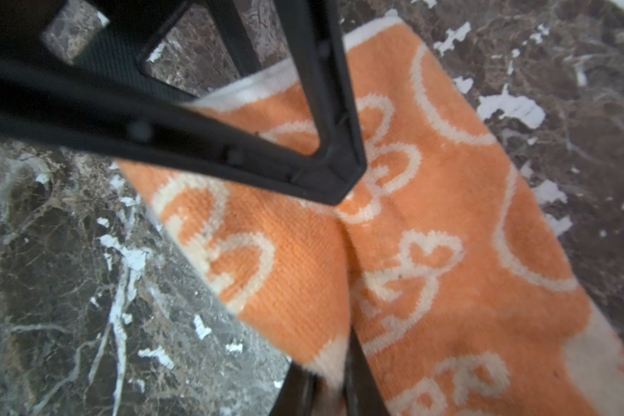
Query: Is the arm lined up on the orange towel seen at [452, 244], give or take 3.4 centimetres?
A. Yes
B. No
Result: B. No
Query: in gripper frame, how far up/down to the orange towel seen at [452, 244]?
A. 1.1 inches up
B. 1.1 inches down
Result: A. 1.1 inches up
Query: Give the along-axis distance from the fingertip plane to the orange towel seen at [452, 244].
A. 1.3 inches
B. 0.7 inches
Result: B. 0.7 inches
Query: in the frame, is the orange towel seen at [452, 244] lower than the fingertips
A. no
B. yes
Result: A. no
